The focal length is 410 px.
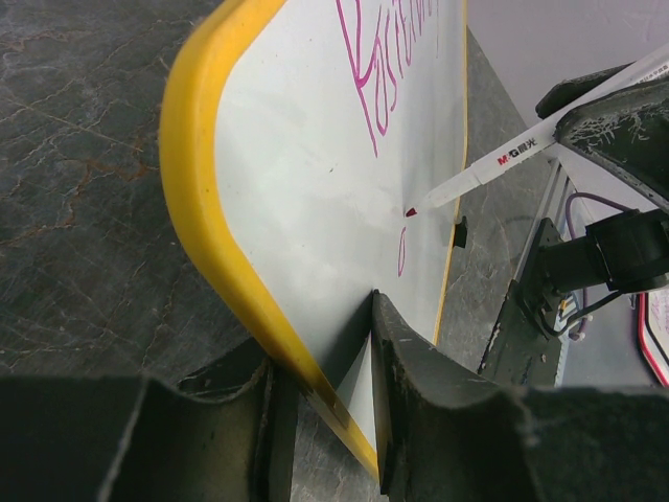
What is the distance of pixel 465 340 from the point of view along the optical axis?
1.266 ft

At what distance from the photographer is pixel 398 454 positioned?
7.7 centimetres

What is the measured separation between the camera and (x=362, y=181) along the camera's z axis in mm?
127

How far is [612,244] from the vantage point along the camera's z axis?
45.2 cm

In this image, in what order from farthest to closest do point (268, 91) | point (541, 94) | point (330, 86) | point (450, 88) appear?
point (541, 94) → point (450, 88) → point (330, 86) → point (268, 91)

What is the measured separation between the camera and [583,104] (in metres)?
0.143

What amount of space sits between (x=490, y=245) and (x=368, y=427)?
1.206 ft

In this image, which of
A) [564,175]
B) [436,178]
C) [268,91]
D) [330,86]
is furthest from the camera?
[564,175]

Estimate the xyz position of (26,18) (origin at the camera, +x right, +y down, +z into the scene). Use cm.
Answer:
(-16.6, -12.3, 21.5)

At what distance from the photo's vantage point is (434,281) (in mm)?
291

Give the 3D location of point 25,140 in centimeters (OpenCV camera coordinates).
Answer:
(-15.2, -5.4, 19.6)

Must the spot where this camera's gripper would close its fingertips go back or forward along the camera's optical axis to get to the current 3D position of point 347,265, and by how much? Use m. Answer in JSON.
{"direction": "back", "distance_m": 0.029}

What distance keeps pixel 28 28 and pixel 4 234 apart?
11.6 cm

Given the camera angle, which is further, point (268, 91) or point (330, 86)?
point (330, 86)

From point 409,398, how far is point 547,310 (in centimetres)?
49.1

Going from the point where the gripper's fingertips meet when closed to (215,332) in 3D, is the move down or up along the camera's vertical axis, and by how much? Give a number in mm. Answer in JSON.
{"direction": "down", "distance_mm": 25}

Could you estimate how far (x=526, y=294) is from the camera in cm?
48.5

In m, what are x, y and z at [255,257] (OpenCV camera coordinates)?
(-0.015, 0.001, 0.073)

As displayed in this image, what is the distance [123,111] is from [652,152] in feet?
0.849

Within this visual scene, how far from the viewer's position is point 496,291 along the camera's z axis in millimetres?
453

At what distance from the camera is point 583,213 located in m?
0.766

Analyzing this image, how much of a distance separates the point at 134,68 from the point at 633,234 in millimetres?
489

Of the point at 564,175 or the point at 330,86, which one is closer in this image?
the point at 330,86

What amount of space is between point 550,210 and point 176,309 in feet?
1.995

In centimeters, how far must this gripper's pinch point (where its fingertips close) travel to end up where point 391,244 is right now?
3.6

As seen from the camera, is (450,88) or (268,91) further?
(450,88)

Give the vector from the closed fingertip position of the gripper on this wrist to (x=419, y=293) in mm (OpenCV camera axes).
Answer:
(48, 5, 89)
